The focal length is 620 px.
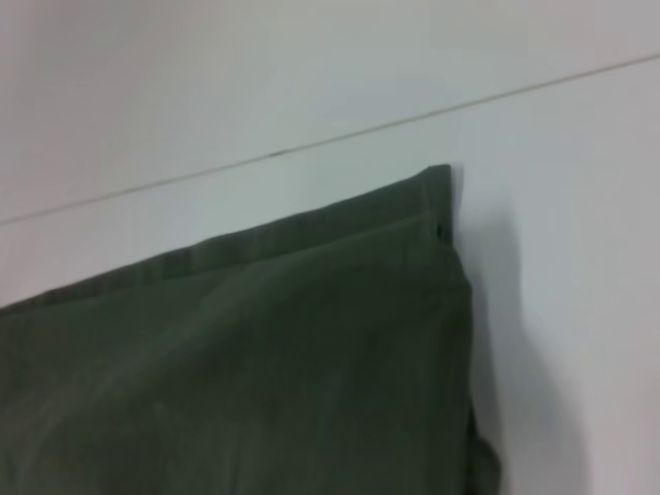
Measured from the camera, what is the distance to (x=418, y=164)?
39.0 centimetres

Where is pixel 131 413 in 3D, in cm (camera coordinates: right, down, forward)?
(-12.5, 10.0, 38.5)

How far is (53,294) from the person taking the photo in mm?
498

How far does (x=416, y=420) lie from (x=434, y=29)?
0.925ft

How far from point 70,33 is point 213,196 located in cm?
42.9

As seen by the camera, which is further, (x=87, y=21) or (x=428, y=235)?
(x=87, y=21)

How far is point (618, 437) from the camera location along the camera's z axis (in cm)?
26.2

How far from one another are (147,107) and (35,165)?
143mm

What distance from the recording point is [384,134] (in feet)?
1.37

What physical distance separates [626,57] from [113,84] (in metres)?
0.49

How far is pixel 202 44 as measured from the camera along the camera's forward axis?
0.59 m

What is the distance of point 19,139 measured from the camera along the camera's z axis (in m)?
0.68

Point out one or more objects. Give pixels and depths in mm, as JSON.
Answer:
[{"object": "shirt", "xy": [310, 352], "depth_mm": 346}, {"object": "counter", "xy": [567, 206], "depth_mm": 326}]

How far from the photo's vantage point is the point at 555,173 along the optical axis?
1.114ft

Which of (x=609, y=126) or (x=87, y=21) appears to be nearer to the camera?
(x=609, y=126)

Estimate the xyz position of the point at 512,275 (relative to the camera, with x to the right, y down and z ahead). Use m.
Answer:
(0.090, 0.014, 0.321)

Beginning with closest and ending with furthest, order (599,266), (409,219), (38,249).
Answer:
(599,266)
(409,219)
(38,249)

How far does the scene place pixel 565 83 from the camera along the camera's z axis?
1.204 ft
